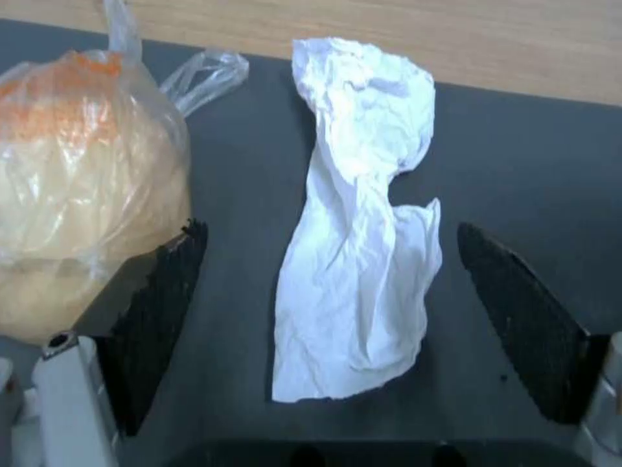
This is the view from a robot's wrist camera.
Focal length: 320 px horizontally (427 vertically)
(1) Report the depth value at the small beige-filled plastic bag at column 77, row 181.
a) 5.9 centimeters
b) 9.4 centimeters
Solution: b)
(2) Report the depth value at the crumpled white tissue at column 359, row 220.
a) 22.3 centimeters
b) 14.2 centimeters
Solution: b)
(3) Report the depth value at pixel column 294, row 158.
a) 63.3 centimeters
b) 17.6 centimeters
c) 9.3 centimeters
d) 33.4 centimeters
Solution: b)
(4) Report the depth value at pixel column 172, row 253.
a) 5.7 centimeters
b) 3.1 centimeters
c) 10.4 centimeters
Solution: c)
